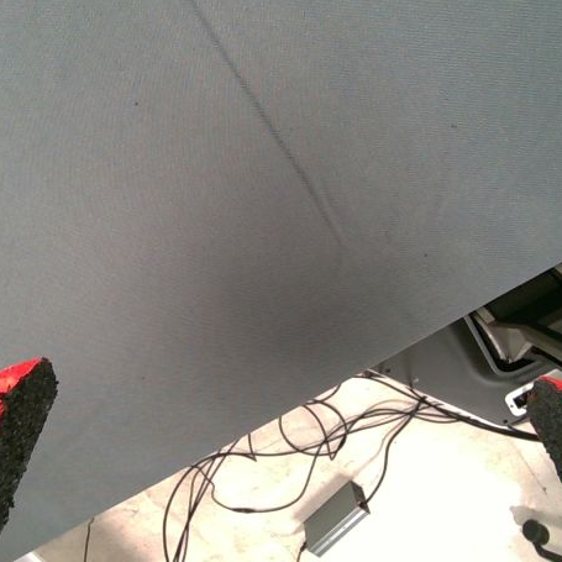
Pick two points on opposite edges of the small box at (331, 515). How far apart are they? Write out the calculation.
Real size ≈ 9.7 cm
Endpoints: (322, 505), (346, 532)
Apparent size = √((346 - 322)² + (532 - 505)²) = 36 px
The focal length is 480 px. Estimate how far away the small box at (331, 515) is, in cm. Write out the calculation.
Depth = focal length × real size / apparent size = 480 × 9.7 / 36 = 129.3 cm
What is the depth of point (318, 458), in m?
1.367
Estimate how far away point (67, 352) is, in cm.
25.0
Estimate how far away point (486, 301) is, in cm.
24.6
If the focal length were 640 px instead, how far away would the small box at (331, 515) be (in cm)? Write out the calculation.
Depth = focal length × real size / apparent size = 640 × 9.7 / 36 = 172.4 cm
